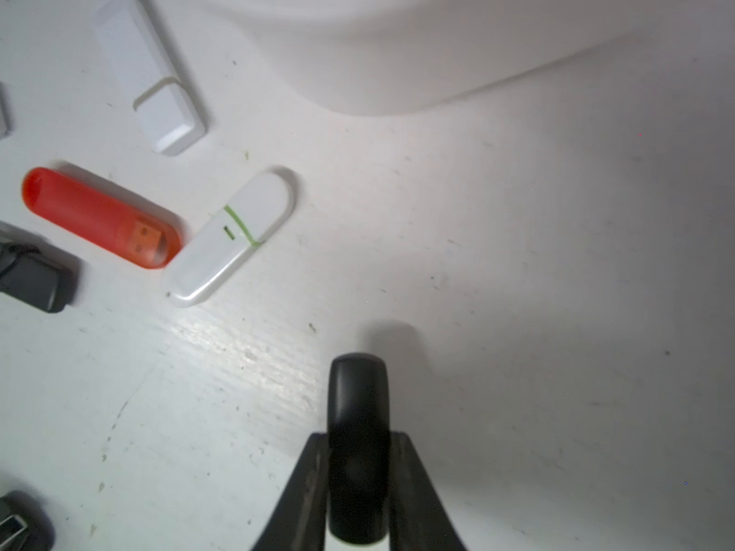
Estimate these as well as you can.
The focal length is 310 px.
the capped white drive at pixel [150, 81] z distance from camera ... 0.101 meters
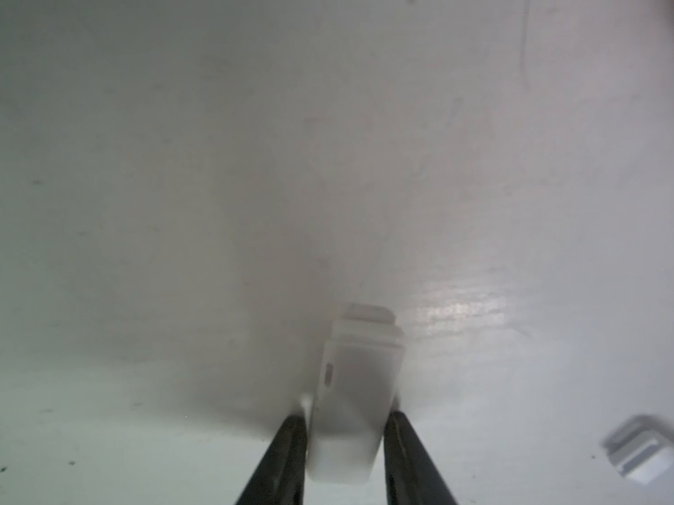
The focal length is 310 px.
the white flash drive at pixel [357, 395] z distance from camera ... 0.080 meters
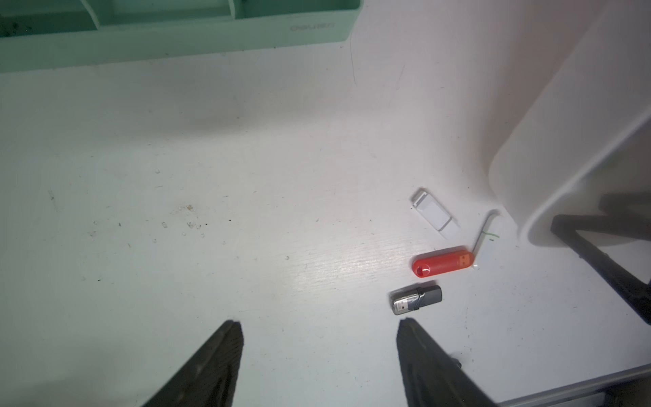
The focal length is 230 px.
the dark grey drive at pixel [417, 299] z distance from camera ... 0.238 meters
